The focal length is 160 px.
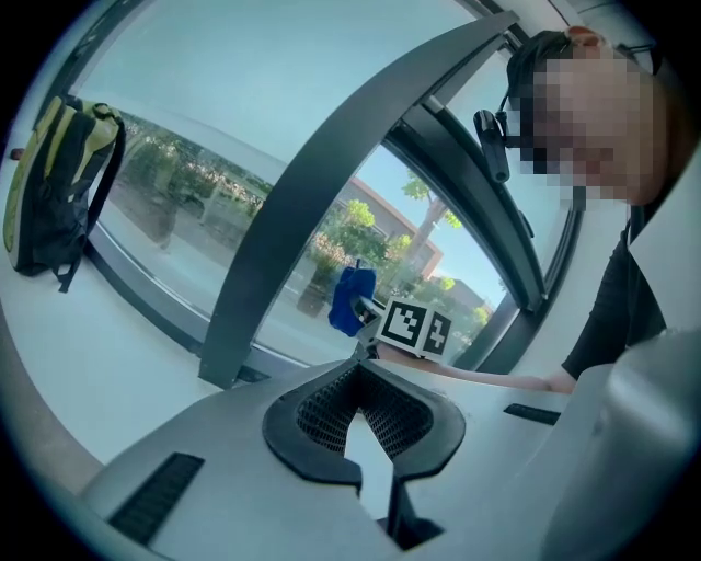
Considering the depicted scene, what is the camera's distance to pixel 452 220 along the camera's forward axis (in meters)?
0.407

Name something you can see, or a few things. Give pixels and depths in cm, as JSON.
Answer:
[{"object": "cloth", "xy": [351, 299], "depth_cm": 32.7}]

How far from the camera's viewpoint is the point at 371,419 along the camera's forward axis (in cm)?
8.9

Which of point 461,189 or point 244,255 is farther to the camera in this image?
point 461,189

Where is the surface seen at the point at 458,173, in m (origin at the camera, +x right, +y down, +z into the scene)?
(0.210, -0.213, 0.270)

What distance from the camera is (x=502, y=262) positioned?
0.427 metres

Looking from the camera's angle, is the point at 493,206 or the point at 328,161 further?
the point at 493,206

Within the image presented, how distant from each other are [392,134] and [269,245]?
1.071ft

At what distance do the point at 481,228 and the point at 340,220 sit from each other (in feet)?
1.224

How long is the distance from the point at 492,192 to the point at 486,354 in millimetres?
695

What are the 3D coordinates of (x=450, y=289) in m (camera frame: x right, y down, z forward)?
(0.321, 0.036, 0.509)

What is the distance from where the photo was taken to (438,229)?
415 millimetres

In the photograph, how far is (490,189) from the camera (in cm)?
29.1

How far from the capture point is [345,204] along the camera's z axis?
34.3 centimetres

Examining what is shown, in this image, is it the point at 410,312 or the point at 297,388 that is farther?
the point at 410,312

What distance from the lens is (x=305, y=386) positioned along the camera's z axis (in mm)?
70

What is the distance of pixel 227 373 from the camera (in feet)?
0.801

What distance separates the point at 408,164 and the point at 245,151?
0.346m
